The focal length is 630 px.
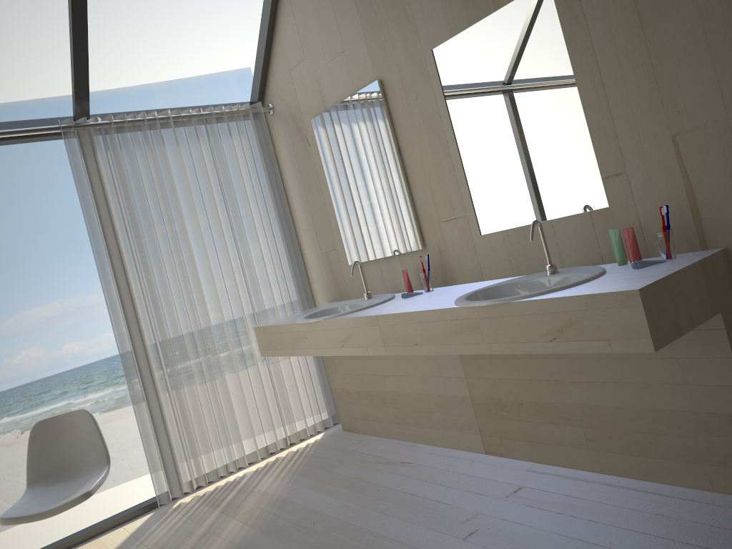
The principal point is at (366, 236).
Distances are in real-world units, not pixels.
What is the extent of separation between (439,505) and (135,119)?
8.29ft

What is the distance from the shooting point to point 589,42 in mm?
2244

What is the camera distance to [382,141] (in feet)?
10.5

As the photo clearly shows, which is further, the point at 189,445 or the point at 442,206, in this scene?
the point at 189,445

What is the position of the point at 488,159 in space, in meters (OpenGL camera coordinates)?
(0.53, 0.33, -2.72)

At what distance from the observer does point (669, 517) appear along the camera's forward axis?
2.00m

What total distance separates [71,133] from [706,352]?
306 centimetres

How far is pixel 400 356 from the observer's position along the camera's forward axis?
10.7 feet

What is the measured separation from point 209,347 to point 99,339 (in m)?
10.2

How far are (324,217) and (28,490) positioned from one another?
6.62 feet

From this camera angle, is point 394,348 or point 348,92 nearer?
point 394,348

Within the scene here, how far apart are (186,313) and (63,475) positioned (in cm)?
99

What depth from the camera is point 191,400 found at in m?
3.47

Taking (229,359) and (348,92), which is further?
(229,359)

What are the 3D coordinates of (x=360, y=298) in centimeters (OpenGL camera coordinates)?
(-3, -34, -349)

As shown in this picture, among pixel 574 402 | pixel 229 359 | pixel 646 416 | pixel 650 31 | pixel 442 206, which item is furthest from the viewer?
pixel 229 359

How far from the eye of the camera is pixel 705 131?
2.00 m

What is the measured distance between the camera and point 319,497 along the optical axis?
2.91 metres

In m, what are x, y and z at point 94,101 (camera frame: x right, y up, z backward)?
(-5.62, 2.80, -13.10)

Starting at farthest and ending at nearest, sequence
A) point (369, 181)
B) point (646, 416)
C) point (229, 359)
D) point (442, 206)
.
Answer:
point (229, 359) → point (369, 181) → point (442, 206) → point (646, 416)

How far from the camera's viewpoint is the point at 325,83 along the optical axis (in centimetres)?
352

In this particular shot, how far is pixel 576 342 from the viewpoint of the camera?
1.90 m

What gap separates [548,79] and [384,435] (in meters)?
2.13
